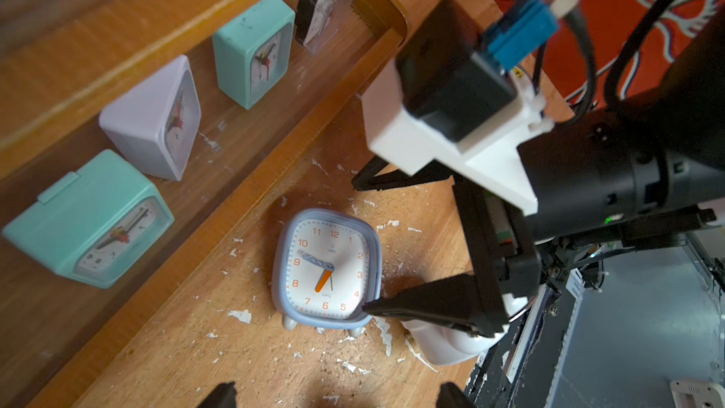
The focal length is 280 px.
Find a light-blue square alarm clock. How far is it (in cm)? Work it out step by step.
Location: (94, 221)
Edges: (53, 184), (132, 264)
Size in pixels = √((132 - 53)² + (264 - 184)²) = 112 px
Physical size ≈ 6.2 cm
Depth = focal length · physical size / size in pixels = 280 · 6.2 / 112 = 15.5 cm
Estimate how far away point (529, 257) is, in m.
0.153
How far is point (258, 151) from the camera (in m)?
0.262
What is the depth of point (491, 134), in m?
0.108
